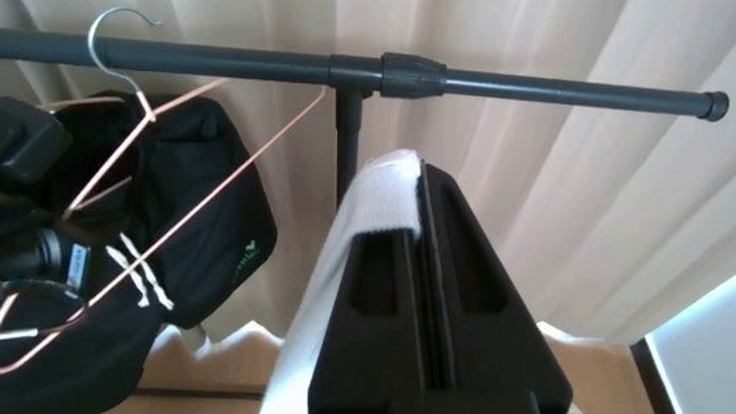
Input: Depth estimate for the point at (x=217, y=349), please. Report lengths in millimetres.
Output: From where the picture was taken, the point at (x=217, y=349) is about 1411 millimetres away.
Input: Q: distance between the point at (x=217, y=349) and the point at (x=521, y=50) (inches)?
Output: The Euclidean distance from the point at (x=217, y=349) to the point at (x=521, y=50) measures 49.6 inches.
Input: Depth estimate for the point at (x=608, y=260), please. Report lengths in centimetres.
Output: In this image, the depth of the point at (x=608, y=260) is roughly 104.7 centimetres.
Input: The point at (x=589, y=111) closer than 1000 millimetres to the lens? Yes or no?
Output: Yes.
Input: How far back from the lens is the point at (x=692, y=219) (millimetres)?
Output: In this image, the depth of the point at (x=692, y=219) is roughly 912 millimetres.
